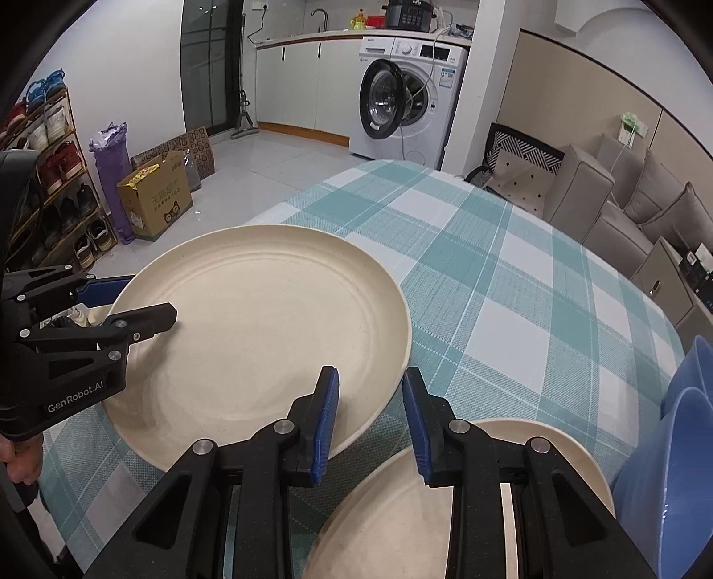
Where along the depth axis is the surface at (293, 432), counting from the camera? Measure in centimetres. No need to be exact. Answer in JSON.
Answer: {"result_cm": 7}
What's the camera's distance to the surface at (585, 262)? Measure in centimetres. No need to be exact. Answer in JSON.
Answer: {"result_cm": 32}
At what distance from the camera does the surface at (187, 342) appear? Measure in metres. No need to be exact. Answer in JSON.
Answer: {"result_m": 0.15}
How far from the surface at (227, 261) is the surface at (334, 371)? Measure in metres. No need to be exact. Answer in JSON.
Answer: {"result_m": 0.15}
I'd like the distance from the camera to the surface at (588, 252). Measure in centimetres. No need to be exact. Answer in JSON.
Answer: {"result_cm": 34}
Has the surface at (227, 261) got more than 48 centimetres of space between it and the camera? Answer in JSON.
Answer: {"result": false}
